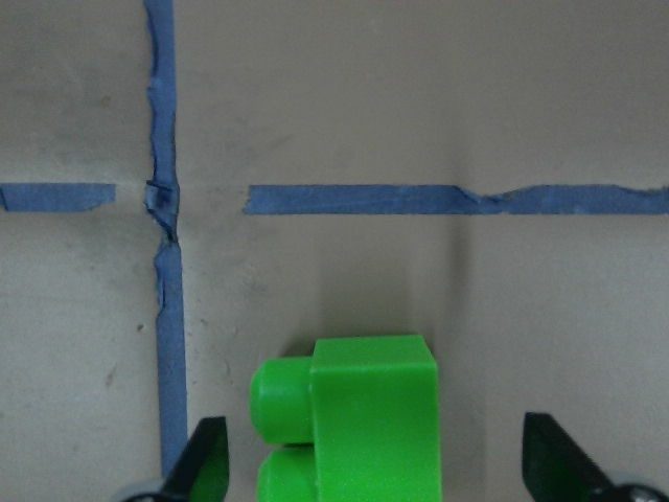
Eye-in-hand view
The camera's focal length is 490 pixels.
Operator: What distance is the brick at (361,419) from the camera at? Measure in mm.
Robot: 143 mm
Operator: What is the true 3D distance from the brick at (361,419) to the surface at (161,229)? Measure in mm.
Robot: 94 mm
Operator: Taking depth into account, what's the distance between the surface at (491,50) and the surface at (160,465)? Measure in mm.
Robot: 189 mm
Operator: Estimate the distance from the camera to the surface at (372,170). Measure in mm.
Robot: 167 mm
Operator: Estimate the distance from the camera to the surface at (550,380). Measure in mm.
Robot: 174 mm
